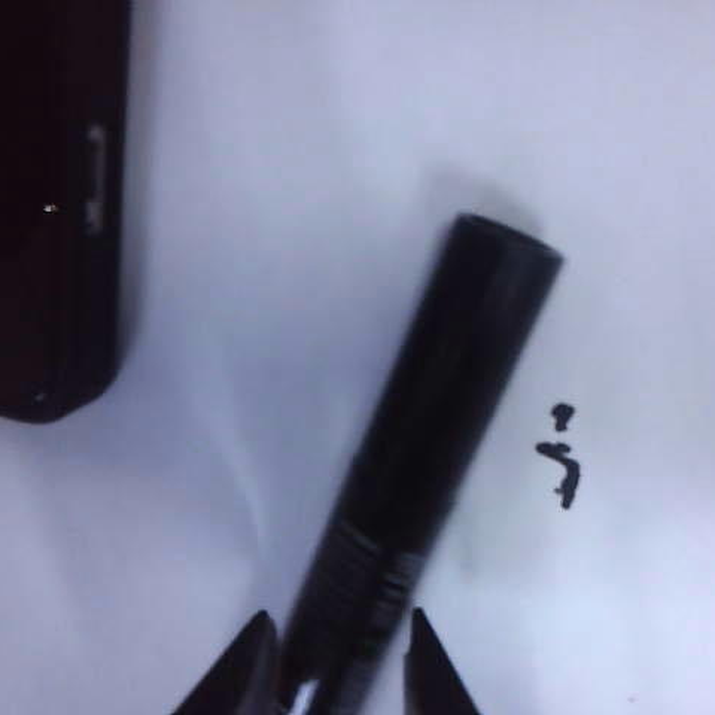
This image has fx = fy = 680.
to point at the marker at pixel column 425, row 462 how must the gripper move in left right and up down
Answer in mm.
11 millimeters to the right and 18 millimeters up, then it's aligned.

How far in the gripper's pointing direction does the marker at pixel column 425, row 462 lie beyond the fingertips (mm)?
It's 13 millimeters.

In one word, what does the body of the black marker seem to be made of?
Plastic

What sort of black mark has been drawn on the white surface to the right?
A dot above a small hooked stroke

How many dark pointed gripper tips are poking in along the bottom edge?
Two

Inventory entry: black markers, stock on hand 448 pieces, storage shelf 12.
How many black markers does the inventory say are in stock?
The inventory lists 448 pieces in stock.

